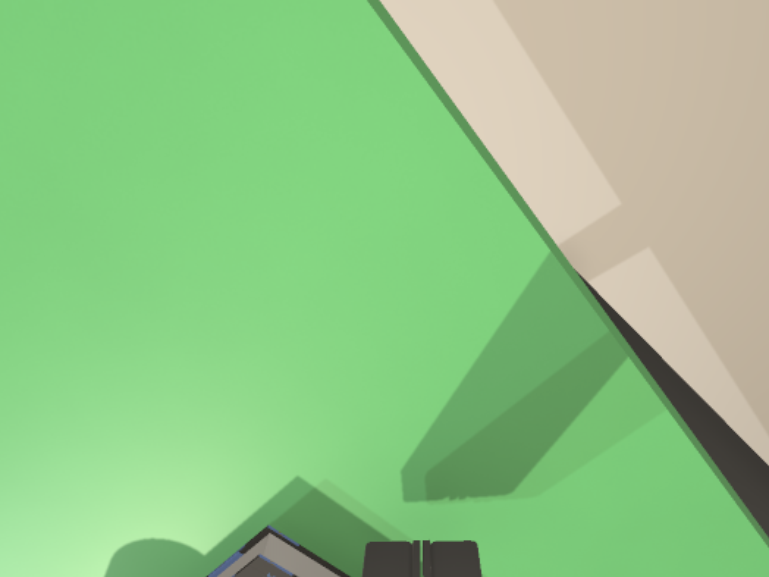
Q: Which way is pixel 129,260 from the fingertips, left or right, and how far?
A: Left: 6.7 cm.
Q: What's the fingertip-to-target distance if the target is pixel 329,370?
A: 6.3 cm.
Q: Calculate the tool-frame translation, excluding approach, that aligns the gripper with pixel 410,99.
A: Left: 0.3 cm and up: 12.1 cm.
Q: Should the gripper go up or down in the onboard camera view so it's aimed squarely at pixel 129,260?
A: Up.
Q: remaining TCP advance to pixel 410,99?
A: 0.6 cm.
